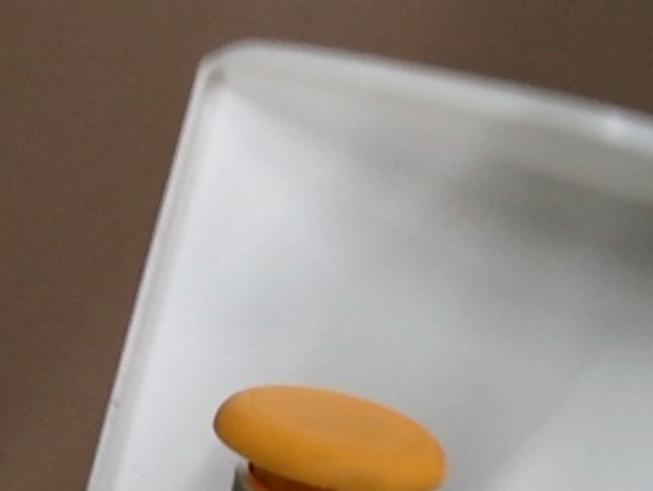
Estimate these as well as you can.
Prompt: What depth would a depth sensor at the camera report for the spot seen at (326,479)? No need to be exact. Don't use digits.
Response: thirteen centimetres

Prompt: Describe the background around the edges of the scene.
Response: The background is a plain brown surface.

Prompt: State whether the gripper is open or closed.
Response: No gripper jaws can be clearly made out, so it isn't possible to tell.

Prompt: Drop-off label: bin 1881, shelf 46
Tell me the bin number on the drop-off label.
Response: The bin number is 1881.

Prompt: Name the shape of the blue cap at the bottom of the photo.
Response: It's orange, not blue, and rounded.

